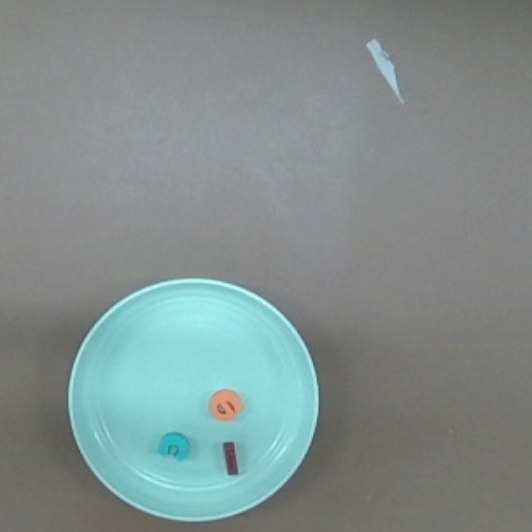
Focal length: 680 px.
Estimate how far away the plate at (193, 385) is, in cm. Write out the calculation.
Real span ≈ 19.6 cm
Opposite edges: (69, 399), (317, 399)
Span in pixels = 317 - 69 = 248 px
Distance = focal length · real span / span in pixels = 680 · 19.6 / 248 = 53.7 cm
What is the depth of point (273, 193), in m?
0.535
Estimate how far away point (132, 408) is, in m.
0.555
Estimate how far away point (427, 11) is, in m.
0.514
